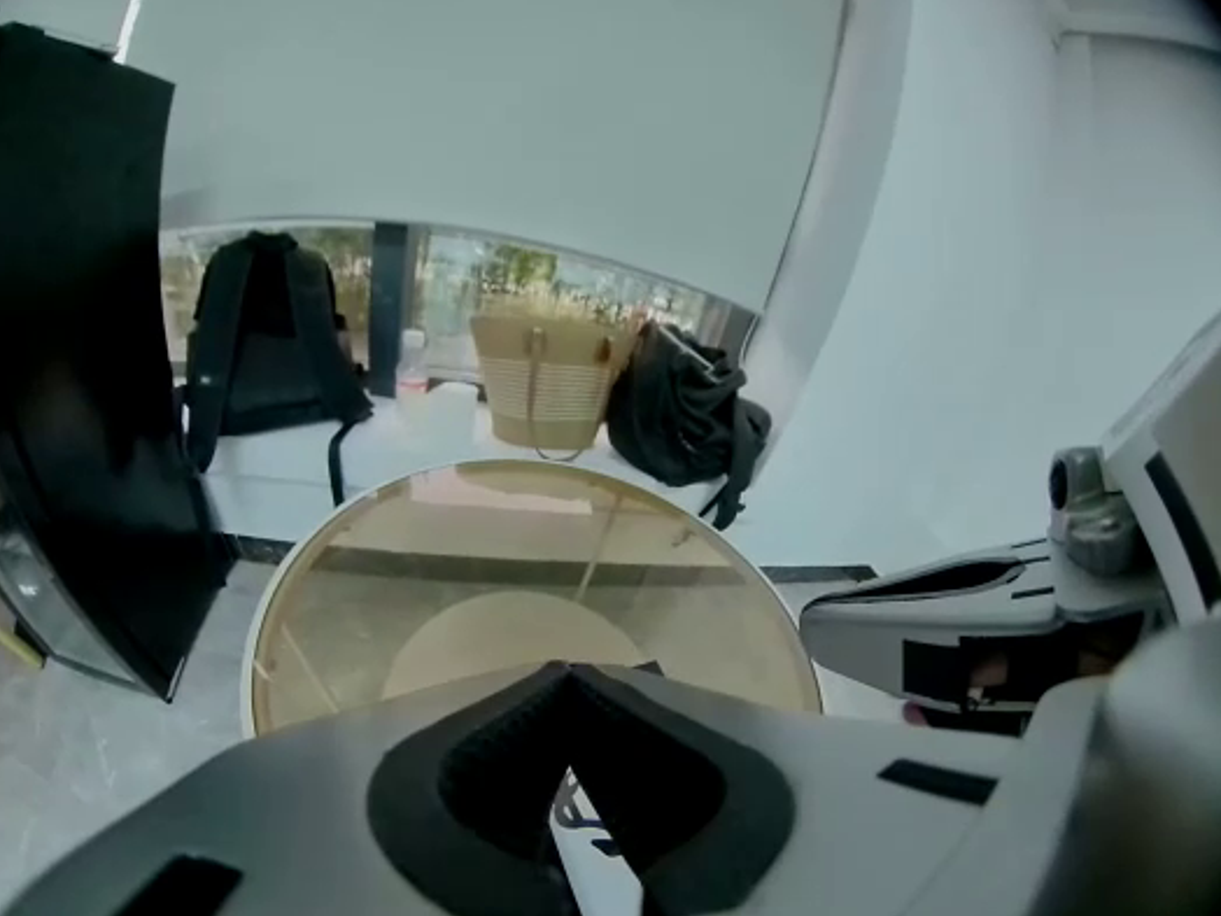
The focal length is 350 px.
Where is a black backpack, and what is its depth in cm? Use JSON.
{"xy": [269, 343], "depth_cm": 51.5}
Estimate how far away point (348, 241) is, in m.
0.597
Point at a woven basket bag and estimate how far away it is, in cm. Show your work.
Pixel: (541, 378)
Endpoints: (478, 372), (610, 389)
Size in pixels = sqrt((610 - 478)**2 + (389 - 372)**2) = 133 px
Actual size ~ 26.6 cm
Depth = focal length * actual size / size in pixels = 350 * 26.6 / 133 = 70.0 cm
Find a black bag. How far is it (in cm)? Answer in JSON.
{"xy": [681, 418], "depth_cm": 64.3}
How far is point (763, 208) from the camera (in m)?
0.615
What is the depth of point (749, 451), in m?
0.708
